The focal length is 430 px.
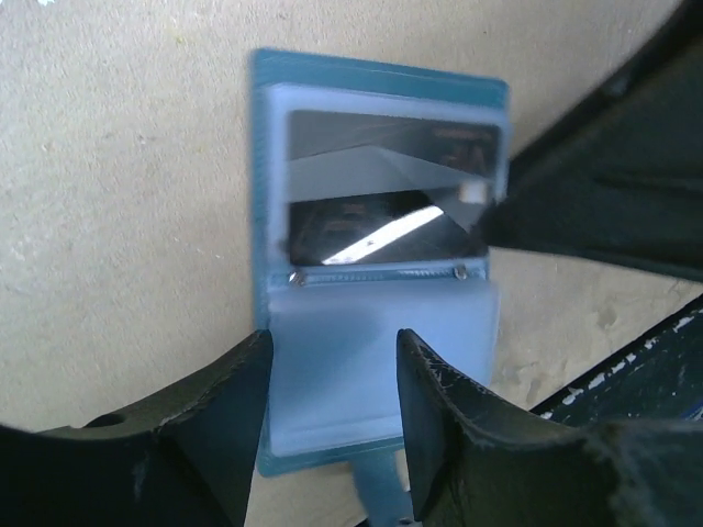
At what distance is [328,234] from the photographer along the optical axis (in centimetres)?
15.6

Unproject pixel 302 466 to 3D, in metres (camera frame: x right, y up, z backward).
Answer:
(-0.022, -0.082, -0.176)

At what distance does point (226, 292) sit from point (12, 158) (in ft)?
0.247

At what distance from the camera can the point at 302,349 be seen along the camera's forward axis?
157 millimetres

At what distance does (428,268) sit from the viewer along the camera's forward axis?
173 mm

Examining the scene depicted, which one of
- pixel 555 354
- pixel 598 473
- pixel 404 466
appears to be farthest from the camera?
pixel 555 354

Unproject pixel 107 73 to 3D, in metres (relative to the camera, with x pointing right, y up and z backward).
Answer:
(-0.077, 0.060, -0.131)

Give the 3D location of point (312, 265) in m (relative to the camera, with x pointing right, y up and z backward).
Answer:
(-0.016, 0.001, -0.157)

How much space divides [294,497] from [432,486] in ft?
0.393

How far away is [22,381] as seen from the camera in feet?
0.452

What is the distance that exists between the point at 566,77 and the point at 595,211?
4.22 inches

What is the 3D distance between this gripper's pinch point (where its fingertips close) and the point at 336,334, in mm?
13

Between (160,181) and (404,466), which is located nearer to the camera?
(160,181)

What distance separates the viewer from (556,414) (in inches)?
8.88

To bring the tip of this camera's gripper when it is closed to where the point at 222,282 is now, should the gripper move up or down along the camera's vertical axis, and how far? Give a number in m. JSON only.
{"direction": "up", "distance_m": 0.019}

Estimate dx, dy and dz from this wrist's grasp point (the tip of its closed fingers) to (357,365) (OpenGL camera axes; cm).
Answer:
(0.8, -1.3, -1.8)

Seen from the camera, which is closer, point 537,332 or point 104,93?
point 104,93

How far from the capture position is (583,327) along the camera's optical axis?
0.738 feet

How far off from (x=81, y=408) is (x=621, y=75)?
22.5 centimetres

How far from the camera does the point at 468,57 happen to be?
17.3 cm

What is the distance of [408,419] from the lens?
0.116 meters

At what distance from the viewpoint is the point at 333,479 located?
18.7 centimetres

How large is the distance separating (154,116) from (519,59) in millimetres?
147

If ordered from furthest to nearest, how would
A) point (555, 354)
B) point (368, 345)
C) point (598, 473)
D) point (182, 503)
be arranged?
point (555, 354) → point (368, 345) → point (182, 503) → point (598, 473)

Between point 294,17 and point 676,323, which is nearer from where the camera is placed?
point 294,17

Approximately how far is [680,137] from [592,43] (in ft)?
0.393

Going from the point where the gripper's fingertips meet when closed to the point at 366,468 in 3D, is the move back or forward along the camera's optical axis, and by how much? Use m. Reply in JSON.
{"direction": "forward", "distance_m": 0.039}
